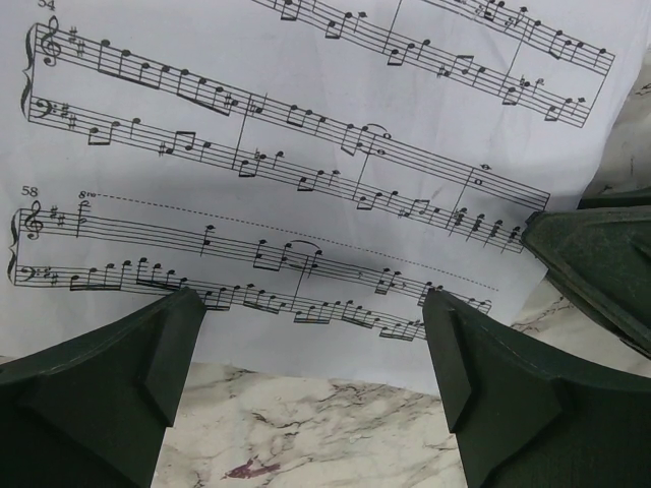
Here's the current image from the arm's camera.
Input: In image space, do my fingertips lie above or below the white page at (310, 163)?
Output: below
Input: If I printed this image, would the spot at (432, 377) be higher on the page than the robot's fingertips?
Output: no
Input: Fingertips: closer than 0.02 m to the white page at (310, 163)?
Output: no
